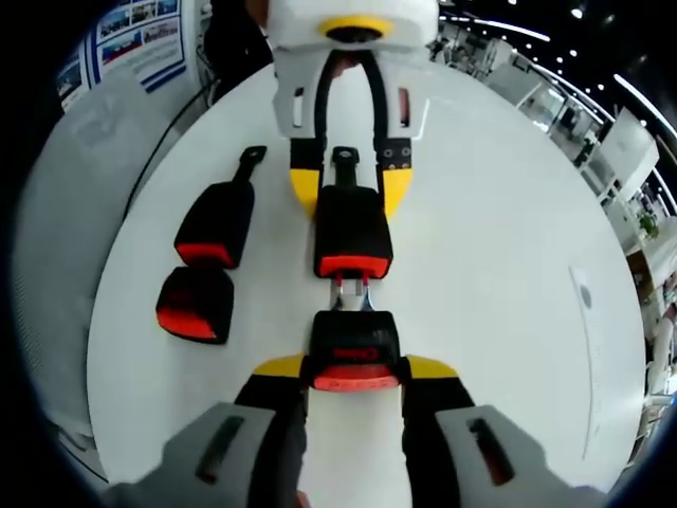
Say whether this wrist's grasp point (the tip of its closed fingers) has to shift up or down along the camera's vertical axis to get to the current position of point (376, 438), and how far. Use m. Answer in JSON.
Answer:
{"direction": "down", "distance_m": 0.052}

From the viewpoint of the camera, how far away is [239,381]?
0.117m

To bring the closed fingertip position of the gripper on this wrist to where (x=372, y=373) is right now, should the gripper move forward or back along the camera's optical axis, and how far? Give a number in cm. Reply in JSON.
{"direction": "back", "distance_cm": 3.0}

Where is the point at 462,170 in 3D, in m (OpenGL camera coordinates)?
(0.154, 0.117, -0.251)

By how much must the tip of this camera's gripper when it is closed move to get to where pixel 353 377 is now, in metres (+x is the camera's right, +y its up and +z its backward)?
(0.000, 0.008, 0.034)

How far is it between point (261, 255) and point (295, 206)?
2.13 inches

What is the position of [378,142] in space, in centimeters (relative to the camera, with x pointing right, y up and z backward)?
(2.1, 7.8, -13.4)

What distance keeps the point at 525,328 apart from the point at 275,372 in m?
0.208

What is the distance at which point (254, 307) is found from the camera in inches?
5.63

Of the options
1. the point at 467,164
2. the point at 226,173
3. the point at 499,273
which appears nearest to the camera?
the point at 499,273

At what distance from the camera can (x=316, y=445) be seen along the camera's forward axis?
102 millimetres

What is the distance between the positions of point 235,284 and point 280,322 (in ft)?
0.149

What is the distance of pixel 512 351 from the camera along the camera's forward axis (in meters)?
0.140

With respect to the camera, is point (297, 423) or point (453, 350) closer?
point (297, 423)

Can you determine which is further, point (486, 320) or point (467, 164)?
point (467, 164)

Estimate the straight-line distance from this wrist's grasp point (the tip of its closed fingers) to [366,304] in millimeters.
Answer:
40

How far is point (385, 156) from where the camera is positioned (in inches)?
5.40

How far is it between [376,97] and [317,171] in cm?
6.6

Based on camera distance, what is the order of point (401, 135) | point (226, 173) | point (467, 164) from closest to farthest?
point (401, 135)
point (226, 173)
point (467, 164)

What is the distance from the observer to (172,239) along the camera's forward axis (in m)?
0.161

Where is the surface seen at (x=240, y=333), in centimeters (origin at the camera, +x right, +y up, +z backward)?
(-7.1, -5.0, -13.3)

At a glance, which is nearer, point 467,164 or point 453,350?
point 453,350

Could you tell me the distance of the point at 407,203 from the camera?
205mm

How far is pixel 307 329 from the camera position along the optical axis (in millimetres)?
140

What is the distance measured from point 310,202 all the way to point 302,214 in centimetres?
2.3

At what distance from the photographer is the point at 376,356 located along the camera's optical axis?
105 millimetres

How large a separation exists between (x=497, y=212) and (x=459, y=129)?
8.43 inches
